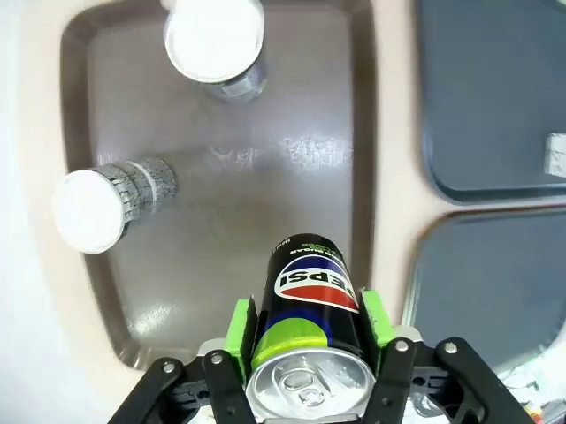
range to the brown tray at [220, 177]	0.29 m
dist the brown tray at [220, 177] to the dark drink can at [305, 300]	0.18 m
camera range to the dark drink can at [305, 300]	0.13 m
